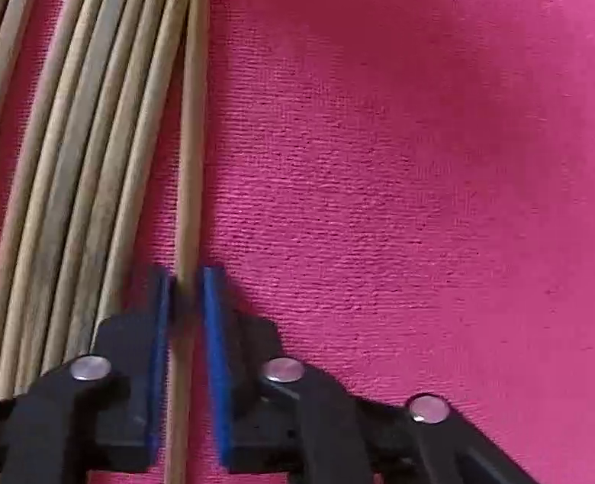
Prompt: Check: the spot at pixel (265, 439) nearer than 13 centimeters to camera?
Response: Yes.

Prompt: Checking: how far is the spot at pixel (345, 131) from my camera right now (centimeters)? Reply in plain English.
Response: Seen from the camera, the spot at pixel (345, 131) lies at a depth of 12.8 centimeters.

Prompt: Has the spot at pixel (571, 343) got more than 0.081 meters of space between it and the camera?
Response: Yes.

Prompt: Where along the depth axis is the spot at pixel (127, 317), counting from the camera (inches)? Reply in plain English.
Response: Along the camera's viewing axis, the spot at pixel (127, 317) is 3.8 inches out.

